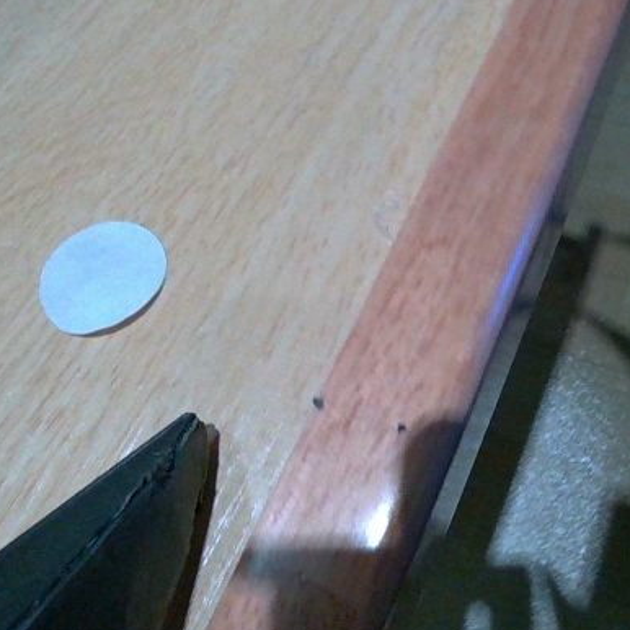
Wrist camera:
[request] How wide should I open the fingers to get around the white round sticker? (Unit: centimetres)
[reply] 2.5 centimeters
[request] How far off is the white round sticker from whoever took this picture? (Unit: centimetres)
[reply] 12.6 centimeters
